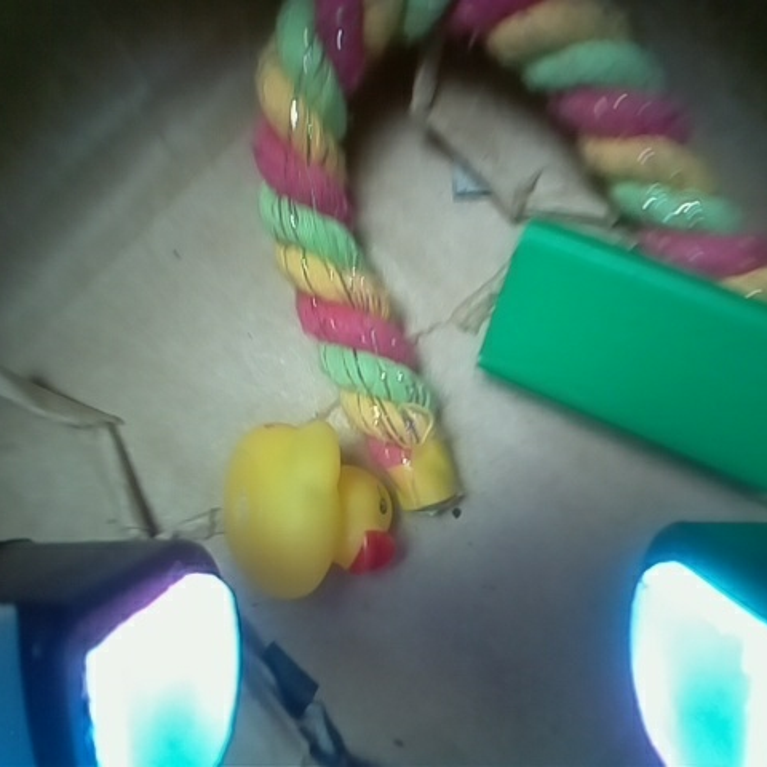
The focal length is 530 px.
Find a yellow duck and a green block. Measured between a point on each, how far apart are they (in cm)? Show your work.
Yellow duck: at (304, 512), depth ≈ 9.2 cm
Green block: at (716, 376), depth ≈ 8.7 cm
Offset in the image plane ≈ 7.4 cm
Depth offset = 9.2 - 8.7 = 0.5 cm
Straight-line distance = √(offset in the image plane² + depth offset²) = √(7.4² + 0.5²) = 7.4 cm
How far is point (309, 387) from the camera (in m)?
0.114
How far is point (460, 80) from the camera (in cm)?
10.9
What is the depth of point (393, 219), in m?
0.115
